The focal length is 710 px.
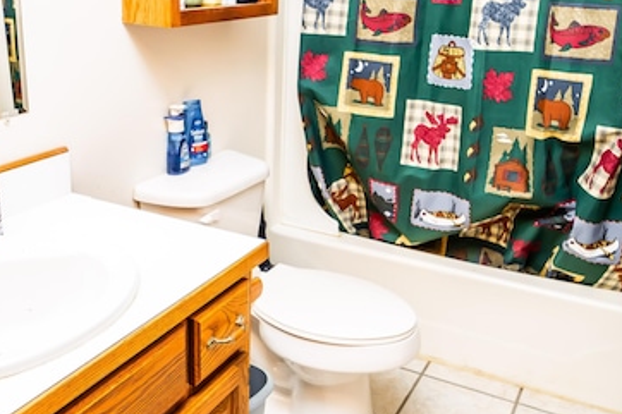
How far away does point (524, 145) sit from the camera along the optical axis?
6.84 ft

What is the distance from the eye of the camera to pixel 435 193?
88.3 inches

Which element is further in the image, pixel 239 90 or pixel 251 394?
pixel 239 90

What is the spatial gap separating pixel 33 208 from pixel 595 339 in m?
1.65

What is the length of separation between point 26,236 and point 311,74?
1.19 metres

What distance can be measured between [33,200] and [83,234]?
0.20 m

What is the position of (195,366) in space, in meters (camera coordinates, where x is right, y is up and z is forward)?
(-0.20, -0.28, 1.25)

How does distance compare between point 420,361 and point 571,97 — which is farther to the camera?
point 420,361

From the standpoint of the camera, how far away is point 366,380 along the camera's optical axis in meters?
2.01

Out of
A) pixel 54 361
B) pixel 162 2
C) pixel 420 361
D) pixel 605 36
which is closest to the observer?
pixel 54 361

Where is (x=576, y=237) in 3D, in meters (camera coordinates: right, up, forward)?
(0.76, -0.09, 2.11)

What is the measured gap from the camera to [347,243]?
249 centimetres

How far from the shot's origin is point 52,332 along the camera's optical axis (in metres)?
1.01

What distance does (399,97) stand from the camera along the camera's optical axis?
219 centimetres

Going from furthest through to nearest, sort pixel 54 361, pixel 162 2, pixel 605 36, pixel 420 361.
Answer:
pixel 420 361 > pixel 605 36 > pixel 162 2 > pixel 54 361

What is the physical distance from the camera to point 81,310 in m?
1.08

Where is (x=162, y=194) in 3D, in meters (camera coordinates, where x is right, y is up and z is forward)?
(-0.37, 0.03, 1.73)

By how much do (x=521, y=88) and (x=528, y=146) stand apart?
168 mm

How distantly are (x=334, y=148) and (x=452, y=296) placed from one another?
0.62 metres

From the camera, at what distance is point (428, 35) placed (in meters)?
2.11

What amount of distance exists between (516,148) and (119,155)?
1.13m

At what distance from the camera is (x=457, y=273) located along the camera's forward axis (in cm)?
233
